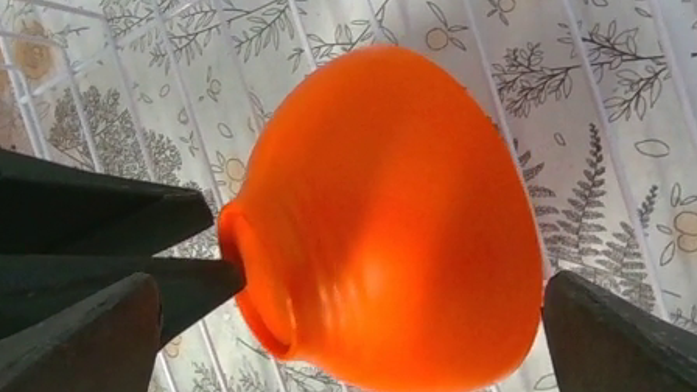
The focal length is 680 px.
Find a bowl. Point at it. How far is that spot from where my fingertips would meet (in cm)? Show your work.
Where the fingertips would meet: at (351, 283), depth ≈ 14.9 cm
Bowl: at (389, 224), depth ≈ 16.5 cm
Forward = object depth - fingertip depth = 16.5 - 14.9 = 1.6 cm
Right of the fingertips ≈ 0.9 cm
Down from the fingertips ≈ -1.2 cm
Total distance = √(forward² + right² + down²) = √(1.6² + 0.9² + (-1.2)²) = 2.2 cm
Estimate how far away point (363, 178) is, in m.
0.168
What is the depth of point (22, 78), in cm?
35.7
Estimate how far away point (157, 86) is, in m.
0.313
